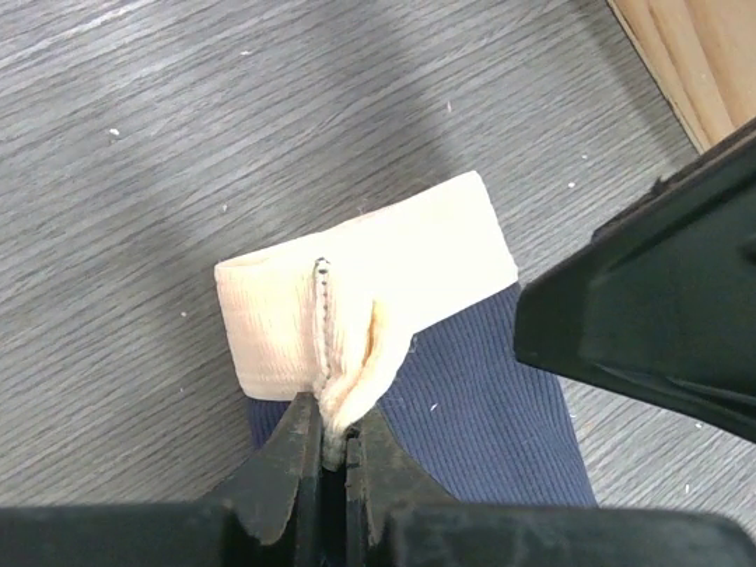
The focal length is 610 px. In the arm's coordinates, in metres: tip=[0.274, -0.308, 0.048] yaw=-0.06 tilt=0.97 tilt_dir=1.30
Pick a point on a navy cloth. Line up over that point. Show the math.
Navy cloth: pixel (475, 409)
Where the gripper would land: (301, 407)
Error right in the image ≈ 0.052 m
Error up in the image ≈ -0.001 m
Image right, in the arm's axes = (cos(yaw), sin(yaw)) = (cos(-0.06), sin(-0.06)) = (0.998, -0.060)
Image up, in the arm's axes = (-sin(yaw), cos(yaw)) = (0.060, 0.998)
Move = error right × image right + error up × image up = 0.052 × (0.998, -0.060) + (-0.001) × (0.060, 0.998) = (0.052, -0.004) m
New position = tip + move = (0.274, -0.308) + (0.052, -0.004) = (0.326, -0.312) m
Distance to move = √(0.052² + (-0.004)²) = 0.052 m
Lined up already (within 0.02 m)? 0.052 ≥ 0.02, so no
